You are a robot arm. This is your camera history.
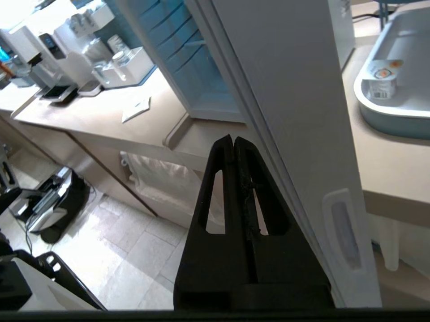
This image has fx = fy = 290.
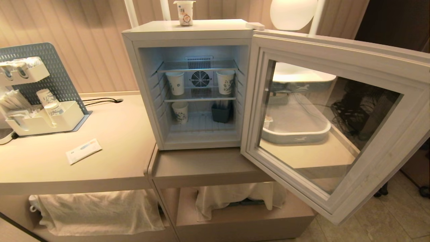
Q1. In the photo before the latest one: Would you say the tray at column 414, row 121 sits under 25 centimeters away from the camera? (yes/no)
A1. No.

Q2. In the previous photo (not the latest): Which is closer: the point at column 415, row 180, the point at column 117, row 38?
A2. point at column 415, row 180

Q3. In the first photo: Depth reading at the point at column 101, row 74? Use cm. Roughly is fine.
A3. 146

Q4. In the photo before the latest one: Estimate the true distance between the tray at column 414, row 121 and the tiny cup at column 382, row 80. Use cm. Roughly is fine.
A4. 11

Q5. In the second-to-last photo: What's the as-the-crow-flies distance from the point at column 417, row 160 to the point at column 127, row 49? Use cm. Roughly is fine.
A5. 119

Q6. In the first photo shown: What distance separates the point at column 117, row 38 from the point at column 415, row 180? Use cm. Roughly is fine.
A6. 124

